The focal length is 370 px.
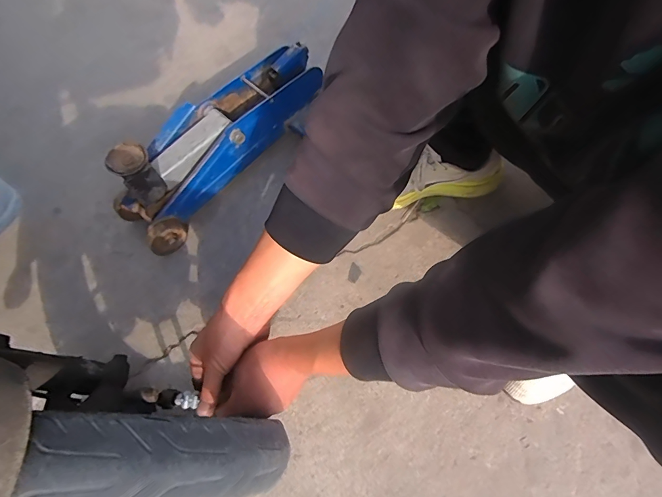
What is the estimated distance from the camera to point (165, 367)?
0.585m

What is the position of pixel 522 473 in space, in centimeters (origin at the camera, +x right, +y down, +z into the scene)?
(25.9, 30.3, 47.7)

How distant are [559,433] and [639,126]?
451mm

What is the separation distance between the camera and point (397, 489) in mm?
494

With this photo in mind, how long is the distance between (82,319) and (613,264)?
2.309ft

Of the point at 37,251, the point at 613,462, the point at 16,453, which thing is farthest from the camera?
the point at 37,251

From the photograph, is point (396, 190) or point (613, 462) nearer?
point (396, 190)

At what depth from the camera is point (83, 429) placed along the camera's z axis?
239mm

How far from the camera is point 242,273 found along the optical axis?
15.81 inches

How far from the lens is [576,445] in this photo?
0.478 metres

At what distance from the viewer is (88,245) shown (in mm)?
677

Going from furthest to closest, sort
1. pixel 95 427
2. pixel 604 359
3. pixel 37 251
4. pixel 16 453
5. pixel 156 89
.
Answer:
pixel 156 89 > pixel 37 251 > pixel 95 427 > pixel 16 453 > pixel 604 359

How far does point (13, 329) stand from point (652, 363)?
2.609ft

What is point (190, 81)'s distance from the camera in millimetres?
819

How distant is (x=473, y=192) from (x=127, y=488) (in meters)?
0.592

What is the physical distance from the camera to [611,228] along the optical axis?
159 mm

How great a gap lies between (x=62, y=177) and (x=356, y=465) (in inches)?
28.22

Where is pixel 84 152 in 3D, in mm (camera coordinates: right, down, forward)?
(-471, -185, 757)

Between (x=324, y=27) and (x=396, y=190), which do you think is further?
(x=324, y=27)

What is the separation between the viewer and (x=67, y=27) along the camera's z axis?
0.865 meters

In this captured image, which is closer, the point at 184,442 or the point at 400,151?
the point at 184,442

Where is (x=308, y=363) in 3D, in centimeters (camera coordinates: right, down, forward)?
(-2.0, 10.7, 35.0)

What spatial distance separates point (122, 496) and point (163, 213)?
1.424 ft
